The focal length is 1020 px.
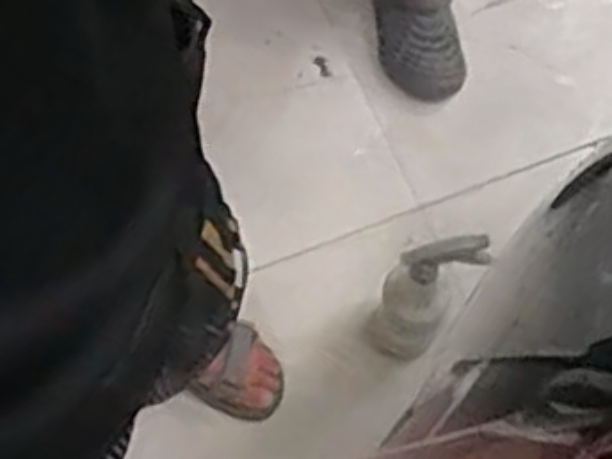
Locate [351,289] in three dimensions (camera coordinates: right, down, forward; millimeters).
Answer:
(65, 85, 1465)

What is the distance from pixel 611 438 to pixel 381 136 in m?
1.316

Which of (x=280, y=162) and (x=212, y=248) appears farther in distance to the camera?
(x=280, y=162)

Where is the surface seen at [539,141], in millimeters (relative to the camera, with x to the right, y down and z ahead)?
(367, -138, 1579)

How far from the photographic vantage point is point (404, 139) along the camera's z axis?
1.589m

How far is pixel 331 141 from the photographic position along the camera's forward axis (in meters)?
1.597

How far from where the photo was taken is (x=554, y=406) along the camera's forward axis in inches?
13.17

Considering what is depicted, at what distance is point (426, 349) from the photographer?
1.381 metres

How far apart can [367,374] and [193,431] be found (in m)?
0.244

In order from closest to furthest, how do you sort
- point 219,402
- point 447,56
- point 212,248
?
1. point 212,248
2. point 219,402
3. point 447,56

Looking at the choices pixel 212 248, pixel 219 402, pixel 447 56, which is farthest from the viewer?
pixel 447 56

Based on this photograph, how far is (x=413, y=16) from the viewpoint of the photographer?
160.1 cm

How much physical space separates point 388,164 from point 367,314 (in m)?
0.260

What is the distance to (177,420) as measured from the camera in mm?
1384

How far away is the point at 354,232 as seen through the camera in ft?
4.991

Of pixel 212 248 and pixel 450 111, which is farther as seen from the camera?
pixel 450 111

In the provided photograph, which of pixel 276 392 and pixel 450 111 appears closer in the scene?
pixel 276 392

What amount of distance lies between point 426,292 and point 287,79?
21.62 inches

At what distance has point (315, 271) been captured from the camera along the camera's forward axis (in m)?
1.487

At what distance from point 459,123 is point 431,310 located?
1.517 ft

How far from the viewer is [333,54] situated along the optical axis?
165.1cm

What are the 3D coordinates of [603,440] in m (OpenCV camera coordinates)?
(0.088, 0.062, 0.302)
